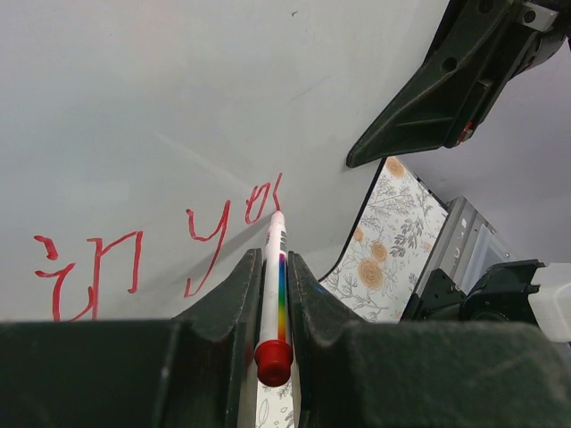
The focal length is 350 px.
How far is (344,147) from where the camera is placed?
22.1cm

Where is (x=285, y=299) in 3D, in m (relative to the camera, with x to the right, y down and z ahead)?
(0.002, 0.026, 0.111)

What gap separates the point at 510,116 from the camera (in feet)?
1.689

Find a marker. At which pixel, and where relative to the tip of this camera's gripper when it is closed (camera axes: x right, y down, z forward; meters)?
(274, 308), offset (0.000, 0.009, -0.045)

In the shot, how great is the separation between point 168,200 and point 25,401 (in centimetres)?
12.8

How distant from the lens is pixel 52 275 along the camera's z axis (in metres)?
0.137

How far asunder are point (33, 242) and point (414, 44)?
0.212 metres

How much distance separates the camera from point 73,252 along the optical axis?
0.448ft

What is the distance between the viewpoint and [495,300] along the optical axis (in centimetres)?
34.6

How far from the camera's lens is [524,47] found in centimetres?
20.5

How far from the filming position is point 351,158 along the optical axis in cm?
22.6

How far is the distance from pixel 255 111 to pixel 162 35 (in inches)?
2.25

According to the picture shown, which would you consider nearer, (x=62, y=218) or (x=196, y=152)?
(x=62, y=218)

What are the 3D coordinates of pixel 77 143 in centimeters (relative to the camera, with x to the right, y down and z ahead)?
(-6.4, -2.3, 11.0)

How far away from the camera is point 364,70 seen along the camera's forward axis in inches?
7.42

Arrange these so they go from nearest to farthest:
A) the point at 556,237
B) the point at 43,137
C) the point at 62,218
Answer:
the point at 43,137, the point at 62,218, the point at 556,237

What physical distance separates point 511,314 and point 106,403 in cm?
39.9

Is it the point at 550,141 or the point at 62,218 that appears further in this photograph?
the point at 550,141
